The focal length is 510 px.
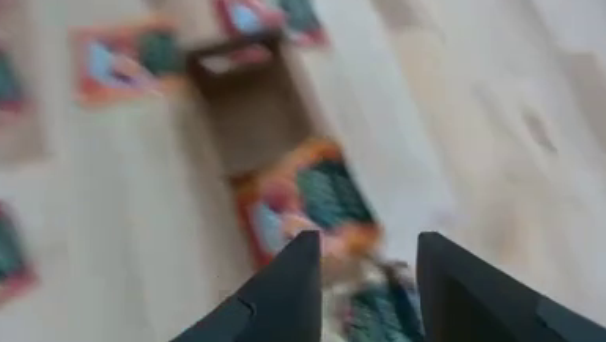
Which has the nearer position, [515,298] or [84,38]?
[515,298]

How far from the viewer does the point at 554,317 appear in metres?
0.067

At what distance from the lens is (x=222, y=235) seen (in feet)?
1.124

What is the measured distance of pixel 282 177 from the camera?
1.004 feet

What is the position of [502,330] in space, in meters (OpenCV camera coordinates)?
(0.026, 0.021, 0.066)

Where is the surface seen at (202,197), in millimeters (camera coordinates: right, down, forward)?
(-68, 18, 351)

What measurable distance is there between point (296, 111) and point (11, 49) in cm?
22.4

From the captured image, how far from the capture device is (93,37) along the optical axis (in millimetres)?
396

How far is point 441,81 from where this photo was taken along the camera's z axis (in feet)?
1.269

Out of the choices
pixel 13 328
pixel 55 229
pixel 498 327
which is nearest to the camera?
pixel 498 327

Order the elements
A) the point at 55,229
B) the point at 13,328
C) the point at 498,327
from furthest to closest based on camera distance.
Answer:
1. the point at 55,229
2. the point at 13,328
3. the point at 498,327

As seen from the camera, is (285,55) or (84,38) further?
(84,38)

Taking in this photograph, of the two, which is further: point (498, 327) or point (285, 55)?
point (285, 55)

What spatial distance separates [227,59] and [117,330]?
18.4cm

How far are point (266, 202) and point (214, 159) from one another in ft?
0.134

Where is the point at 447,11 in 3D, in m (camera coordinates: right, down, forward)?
(0.118, -0.129, 0.410)

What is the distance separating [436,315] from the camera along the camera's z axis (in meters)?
0.092

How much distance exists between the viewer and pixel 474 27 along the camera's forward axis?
40.5cm

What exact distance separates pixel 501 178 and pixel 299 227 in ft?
0.526

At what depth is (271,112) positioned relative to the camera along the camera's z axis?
0.367 m

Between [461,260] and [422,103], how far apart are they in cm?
30.4

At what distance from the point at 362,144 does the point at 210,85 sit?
0.375 feet

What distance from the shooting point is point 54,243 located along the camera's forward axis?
0.339 meters
